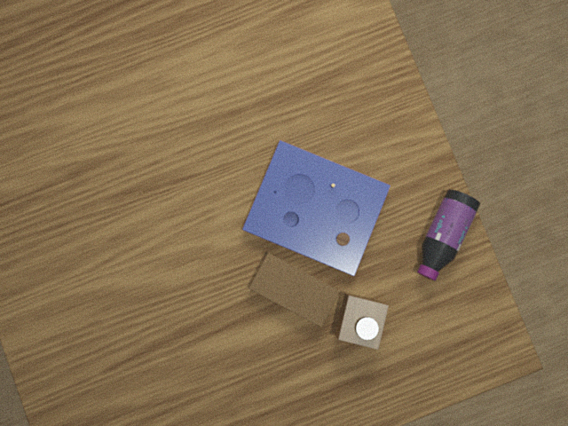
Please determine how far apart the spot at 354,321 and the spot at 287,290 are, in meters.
0.109
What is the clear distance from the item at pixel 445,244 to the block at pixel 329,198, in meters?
0.077
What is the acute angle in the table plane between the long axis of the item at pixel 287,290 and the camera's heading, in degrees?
62
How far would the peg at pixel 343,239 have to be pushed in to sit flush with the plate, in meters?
0.006
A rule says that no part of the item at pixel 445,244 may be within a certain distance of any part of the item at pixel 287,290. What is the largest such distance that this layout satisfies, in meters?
0.119
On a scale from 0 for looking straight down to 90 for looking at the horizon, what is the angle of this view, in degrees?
5
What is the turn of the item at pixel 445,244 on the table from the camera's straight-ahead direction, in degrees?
27
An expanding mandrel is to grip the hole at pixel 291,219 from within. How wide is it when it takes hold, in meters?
0.024
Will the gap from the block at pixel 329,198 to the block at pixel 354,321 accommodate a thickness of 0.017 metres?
Yes.
